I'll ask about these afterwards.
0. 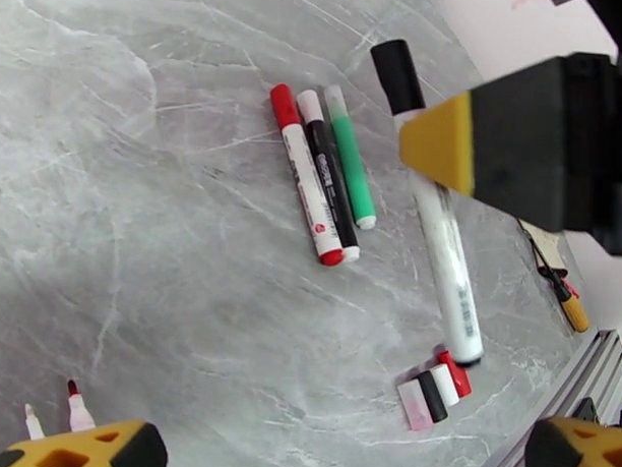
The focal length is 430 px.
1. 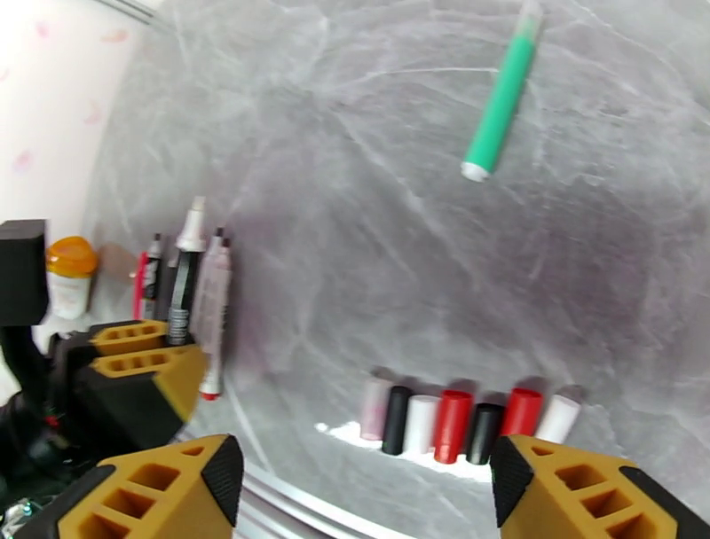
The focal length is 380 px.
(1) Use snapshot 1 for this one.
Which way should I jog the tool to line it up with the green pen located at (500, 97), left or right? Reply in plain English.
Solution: Right, judging by the image.
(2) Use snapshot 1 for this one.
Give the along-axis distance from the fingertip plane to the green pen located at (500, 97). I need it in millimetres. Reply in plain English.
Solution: 147 mm ahead.
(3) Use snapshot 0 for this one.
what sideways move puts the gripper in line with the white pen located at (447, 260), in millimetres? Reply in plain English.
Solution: It's 36 mm right.
